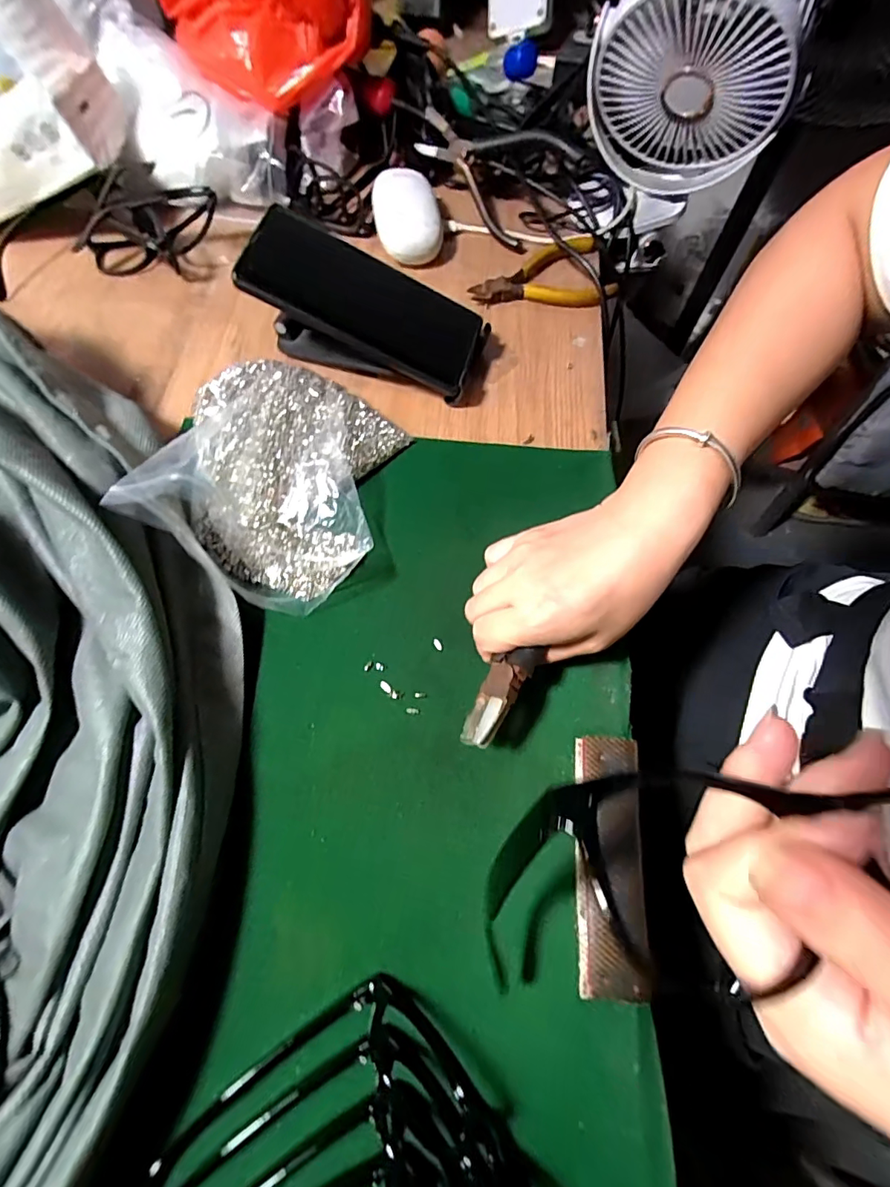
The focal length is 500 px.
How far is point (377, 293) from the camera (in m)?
0.323
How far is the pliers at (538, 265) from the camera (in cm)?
42.4
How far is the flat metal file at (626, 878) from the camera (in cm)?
25.8
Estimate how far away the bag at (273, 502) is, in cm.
32.7
